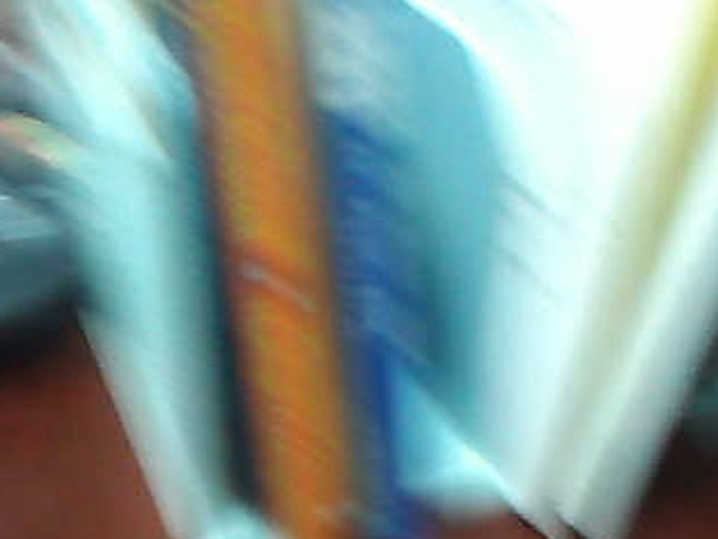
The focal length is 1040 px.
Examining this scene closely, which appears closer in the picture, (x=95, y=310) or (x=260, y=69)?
(x=260, y=69)

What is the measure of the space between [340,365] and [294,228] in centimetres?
5.8

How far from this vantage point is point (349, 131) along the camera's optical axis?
303mm

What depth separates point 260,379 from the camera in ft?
1.126

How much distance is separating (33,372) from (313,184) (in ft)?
0.831

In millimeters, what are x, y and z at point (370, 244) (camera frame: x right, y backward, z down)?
(4, -325, -8)

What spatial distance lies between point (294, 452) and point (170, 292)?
6.8cm

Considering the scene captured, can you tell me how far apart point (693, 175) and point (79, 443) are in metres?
0.282

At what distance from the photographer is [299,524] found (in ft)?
1.213

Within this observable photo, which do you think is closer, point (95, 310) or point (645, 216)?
point (645, 216)

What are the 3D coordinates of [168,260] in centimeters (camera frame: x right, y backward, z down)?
(-5.8, -32.8, -0.3)

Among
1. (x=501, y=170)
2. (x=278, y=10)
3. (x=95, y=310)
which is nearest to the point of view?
(x=278, y=10)

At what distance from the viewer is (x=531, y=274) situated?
1.225 ft

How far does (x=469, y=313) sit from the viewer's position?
396mm

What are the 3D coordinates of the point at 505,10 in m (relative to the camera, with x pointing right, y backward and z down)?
(0.049, -0.352, -0.087)

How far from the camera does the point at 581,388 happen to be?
1.204ft

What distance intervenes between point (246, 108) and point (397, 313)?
92 mm

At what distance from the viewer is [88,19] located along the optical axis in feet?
1.052

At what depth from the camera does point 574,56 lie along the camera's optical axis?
335mm

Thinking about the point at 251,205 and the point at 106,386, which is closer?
the point at 251,205

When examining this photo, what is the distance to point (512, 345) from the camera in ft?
1.282

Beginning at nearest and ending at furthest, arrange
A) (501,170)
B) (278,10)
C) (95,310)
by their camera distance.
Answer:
(278,10)
(501,170)
(95,310)

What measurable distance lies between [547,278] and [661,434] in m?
0.132
